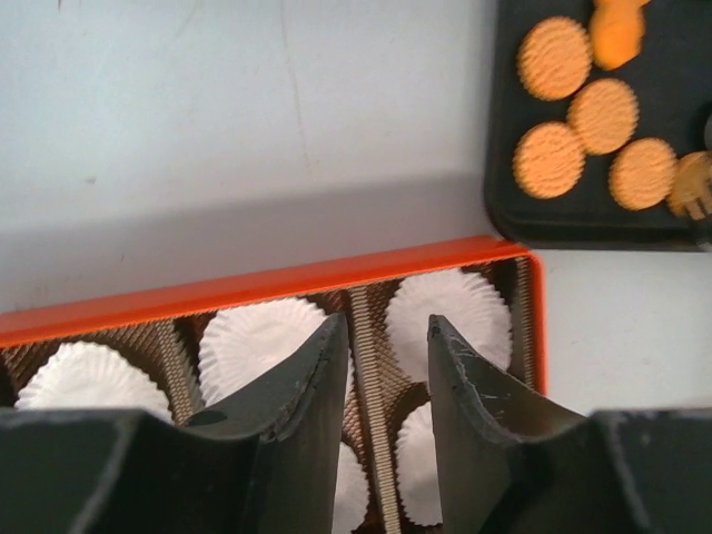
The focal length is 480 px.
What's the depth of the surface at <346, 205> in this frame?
30.4 centimeters
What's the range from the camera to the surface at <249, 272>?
30.3 centimeters
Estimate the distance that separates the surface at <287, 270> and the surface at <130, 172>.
10.4 centimeters
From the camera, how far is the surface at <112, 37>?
26.8 centimeters
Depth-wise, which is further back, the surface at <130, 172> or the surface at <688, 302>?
The surface at <688, 302>
